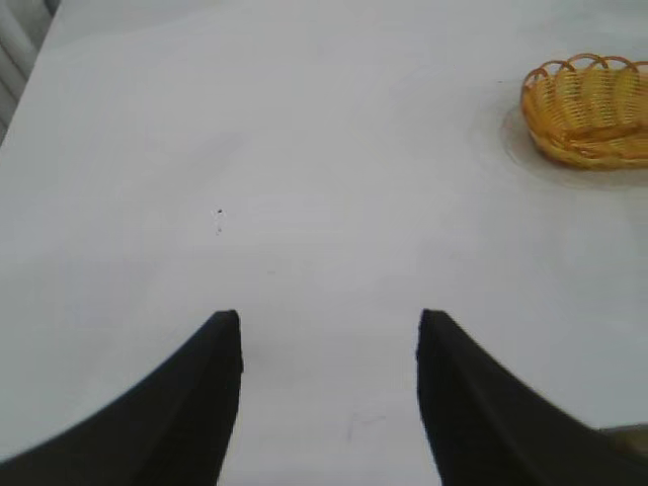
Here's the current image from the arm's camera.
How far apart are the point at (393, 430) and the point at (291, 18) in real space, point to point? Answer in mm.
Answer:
457 millimeters
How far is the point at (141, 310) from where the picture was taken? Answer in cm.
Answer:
38.1 centimeters
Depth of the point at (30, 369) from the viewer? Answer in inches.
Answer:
14.1 inches
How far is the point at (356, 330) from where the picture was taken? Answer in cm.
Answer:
36.8 centimeters
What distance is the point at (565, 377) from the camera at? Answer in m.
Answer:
0.344 meters
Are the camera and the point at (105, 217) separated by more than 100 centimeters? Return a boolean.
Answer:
False
